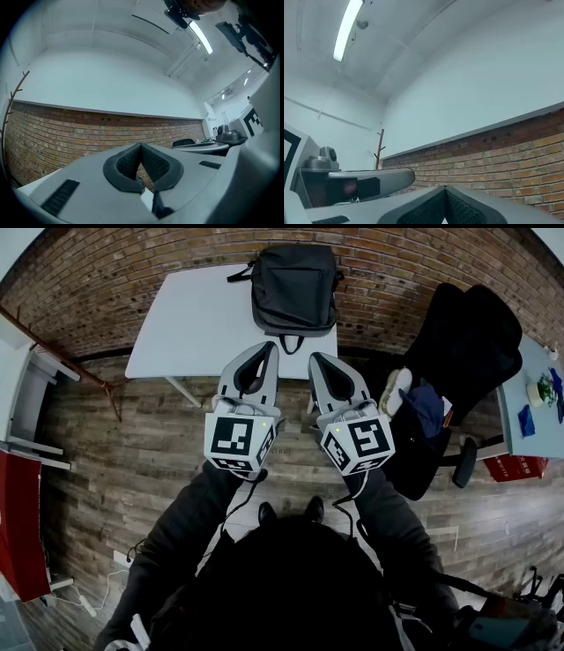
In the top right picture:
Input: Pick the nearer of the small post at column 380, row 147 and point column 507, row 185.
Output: point column 507, row 185
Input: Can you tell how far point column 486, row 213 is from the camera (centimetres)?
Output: 4.4 cm
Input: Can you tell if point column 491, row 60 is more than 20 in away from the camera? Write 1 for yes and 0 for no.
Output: 1
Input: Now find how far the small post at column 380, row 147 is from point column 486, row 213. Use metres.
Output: 1.556 m
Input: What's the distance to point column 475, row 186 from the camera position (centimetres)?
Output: 64.9 cm
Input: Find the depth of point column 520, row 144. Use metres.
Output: 0.531 m
